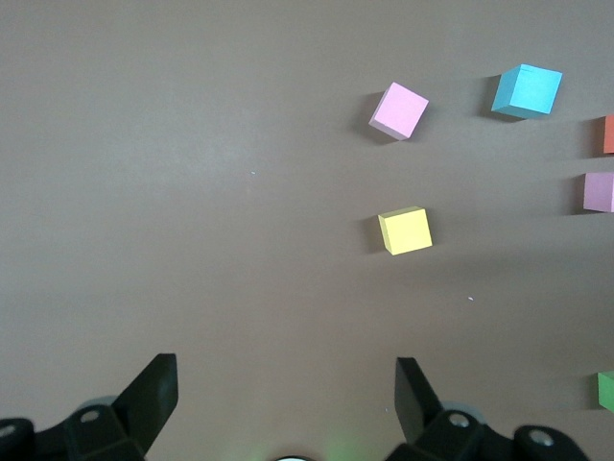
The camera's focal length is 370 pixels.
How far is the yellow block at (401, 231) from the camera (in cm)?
56.7
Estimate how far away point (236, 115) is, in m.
0.62
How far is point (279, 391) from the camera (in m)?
0.69
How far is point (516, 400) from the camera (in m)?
0.68
